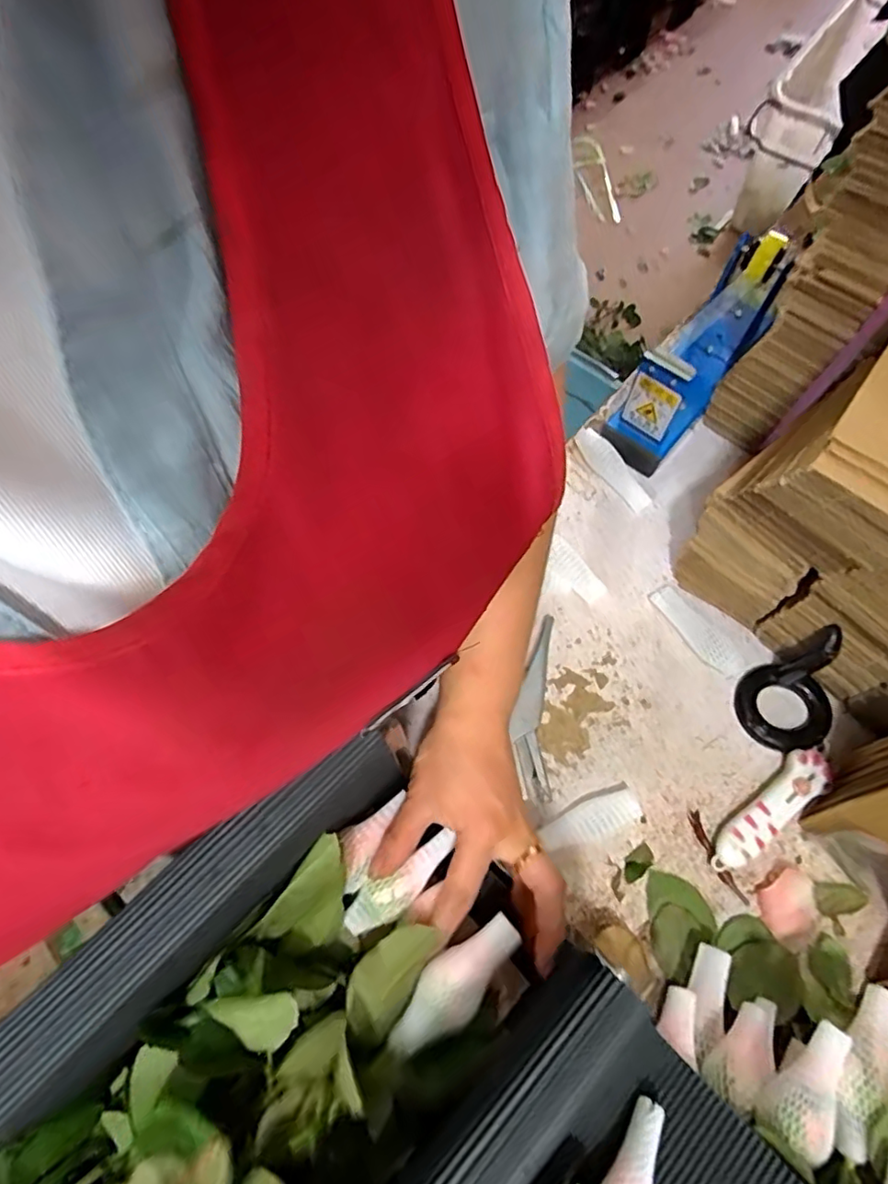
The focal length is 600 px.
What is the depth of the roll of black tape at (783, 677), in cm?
44.0
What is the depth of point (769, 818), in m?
0.431
